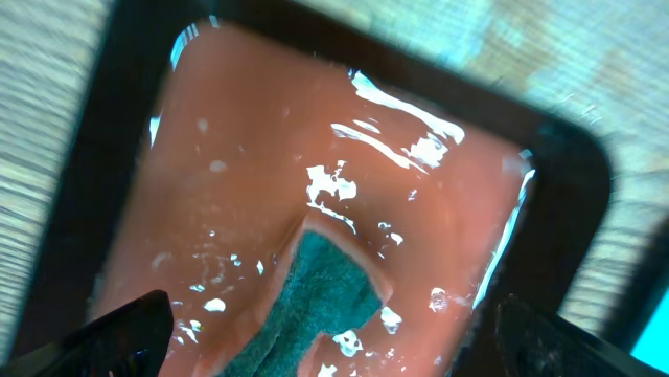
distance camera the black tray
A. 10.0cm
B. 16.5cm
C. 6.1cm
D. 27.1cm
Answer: B. 16.5cm
